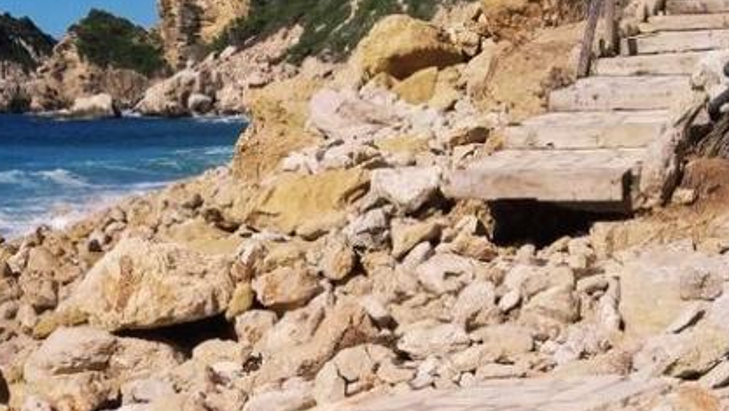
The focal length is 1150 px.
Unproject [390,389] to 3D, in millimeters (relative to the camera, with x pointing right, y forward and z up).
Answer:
(137, 6098, -976)

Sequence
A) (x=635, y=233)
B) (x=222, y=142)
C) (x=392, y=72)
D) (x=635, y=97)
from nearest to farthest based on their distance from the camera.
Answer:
(x=635, y=233)
(x=635, y=97)
(x=392, y=72)
(x=222, y=142)

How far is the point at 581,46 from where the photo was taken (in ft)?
31.1

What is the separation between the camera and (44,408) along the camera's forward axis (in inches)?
257

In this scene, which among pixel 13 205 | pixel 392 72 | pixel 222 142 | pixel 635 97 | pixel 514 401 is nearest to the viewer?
pixel 514 401

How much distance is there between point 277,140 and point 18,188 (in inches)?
644

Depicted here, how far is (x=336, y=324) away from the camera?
268 inches

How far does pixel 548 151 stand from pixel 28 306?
565 cm

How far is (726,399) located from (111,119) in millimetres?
66363

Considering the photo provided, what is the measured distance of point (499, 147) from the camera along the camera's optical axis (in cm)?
890

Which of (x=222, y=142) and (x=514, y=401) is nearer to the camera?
(x=514, y=401)

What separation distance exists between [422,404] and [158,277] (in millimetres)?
2873

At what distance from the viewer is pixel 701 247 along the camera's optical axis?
266 inches

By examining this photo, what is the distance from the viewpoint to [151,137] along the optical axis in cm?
4922

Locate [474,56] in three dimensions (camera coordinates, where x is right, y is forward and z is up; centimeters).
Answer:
(111, 1193, 151)

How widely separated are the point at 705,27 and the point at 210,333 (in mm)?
5342

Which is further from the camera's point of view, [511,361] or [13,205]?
[13,205]

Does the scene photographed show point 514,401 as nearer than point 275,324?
Yes

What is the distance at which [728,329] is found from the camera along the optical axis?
5.41 meters

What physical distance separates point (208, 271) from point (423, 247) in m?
1.51

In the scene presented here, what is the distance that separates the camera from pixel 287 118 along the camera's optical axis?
40.5ft

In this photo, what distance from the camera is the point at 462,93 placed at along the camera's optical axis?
11.2 meters

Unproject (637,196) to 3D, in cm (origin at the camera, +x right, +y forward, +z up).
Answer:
(166, 723, 5)
